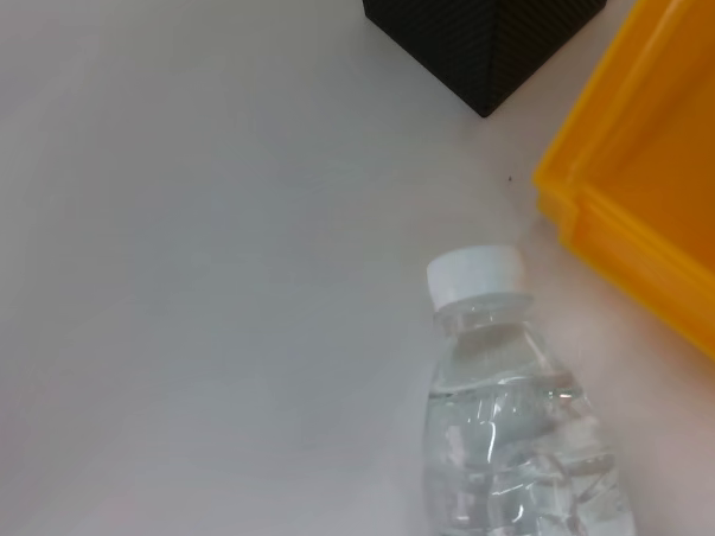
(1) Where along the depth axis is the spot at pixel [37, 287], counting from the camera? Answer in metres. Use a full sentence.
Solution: The distance from the camera to the spot at pixel [37, 287] is 0.291m.
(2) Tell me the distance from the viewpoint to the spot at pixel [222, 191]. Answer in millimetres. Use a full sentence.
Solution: The estimated depth of the spot at pixel [222, 191] from the camera is 293mm.
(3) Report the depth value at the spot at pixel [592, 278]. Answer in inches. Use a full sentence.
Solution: The spot at pixel [592, 278] appears at a camera distance of 10.6in.
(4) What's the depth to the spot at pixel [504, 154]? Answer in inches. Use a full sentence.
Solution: In camera coordinates, the spot at pixel [504, 154] has a depth of 11.2in.
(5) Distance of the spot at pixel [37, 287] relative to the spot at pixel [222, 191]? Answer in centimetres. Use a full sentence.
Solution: The distance separating the spot at pixel [222, 191] and the spot at pixel [37, 287] is roughly 8.2cm.
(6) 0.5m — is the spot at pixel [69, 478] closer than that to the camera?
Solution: Yes.
